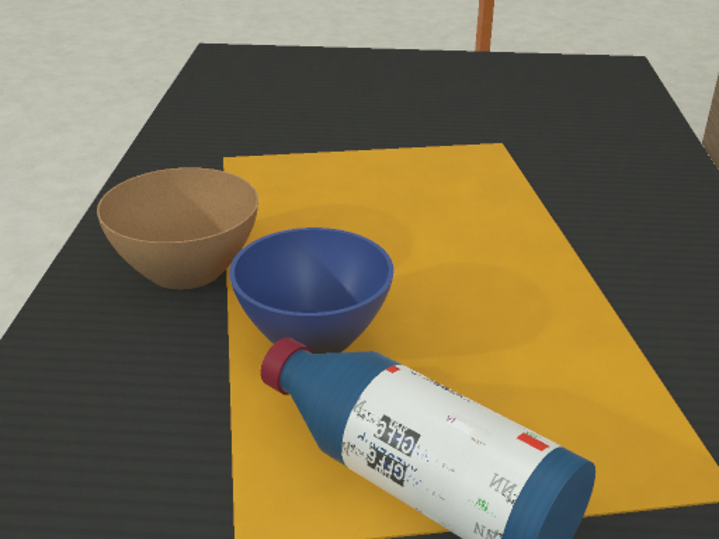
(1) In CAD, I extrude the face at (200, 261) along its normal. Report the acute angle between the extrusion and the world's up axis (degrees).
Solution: Around 66 deg
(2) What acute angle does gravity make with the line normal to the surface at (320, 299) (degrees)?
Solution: Around 56 deg
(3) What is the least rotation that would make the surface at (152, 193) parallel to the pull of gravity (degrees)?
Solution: Around 19 deg
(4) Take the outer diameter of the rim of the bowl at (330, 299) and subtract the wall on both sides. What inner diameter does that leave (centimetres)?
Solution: Around 9.6 cm
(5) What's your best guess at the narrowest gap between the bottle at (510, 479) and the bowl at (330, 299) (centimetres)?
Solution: Around 0.9 cm
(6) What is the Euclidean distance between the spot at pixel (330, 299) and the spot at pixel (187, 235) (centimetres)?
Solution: Around 13.9 cm
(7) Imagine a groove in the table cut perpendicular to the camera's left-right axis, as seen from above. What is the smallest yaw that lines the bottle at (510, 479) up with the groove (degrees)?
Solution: Around 51 deg
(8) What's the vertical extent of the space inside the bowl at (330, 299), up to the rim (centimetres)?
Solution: Around 4.9 cm
